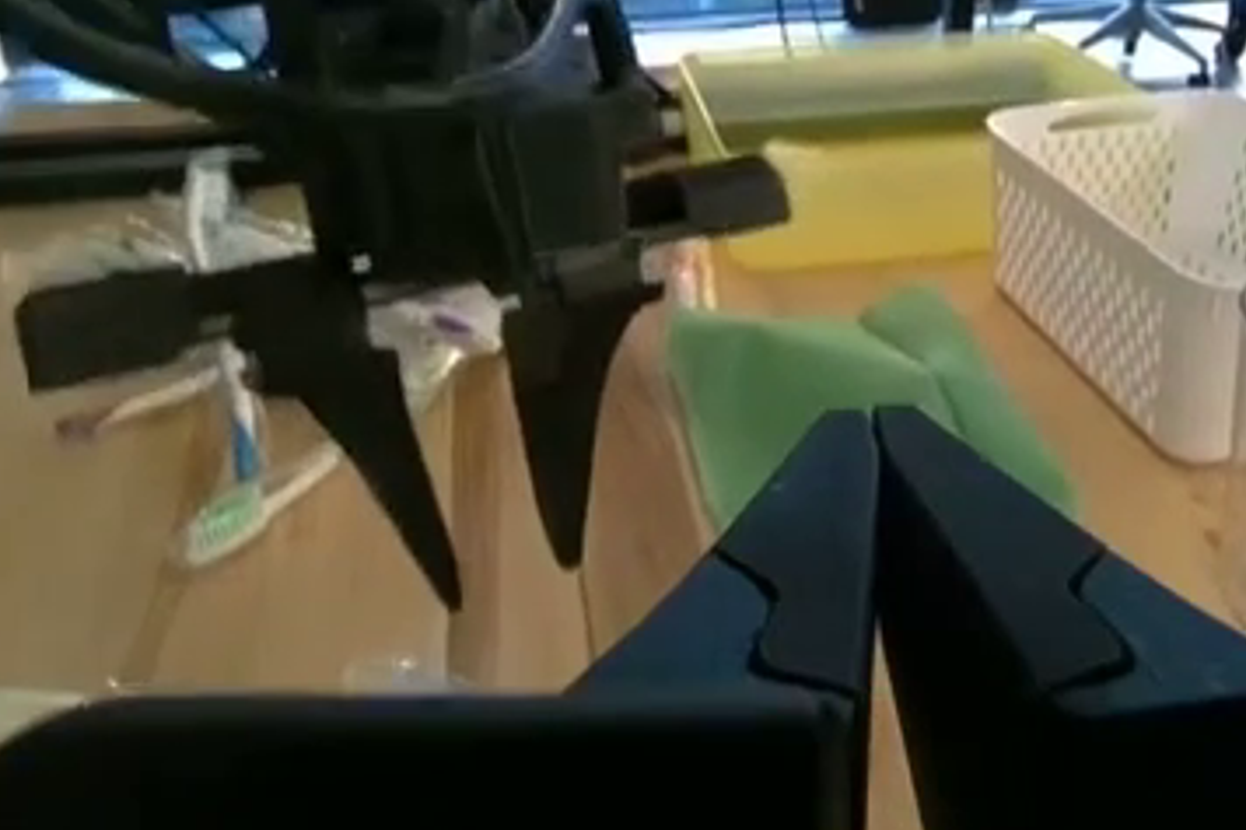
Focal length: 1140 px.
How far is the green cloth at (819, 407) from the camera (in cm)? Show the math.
Physical size ≈ 13.2 cm
Opposite edges: (683, 413), (1011, 400)
Size in pixels = √((1011 - 683)² + (413 - 400)²) = 328 px
Depth = focal length × physical size / size in pixels = 1140 × 13.2 / 328 = 45.9 cm
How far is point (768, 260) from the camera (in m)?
0.583
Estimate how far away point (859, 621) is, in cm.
6.5
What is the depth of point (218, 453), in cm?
44.4
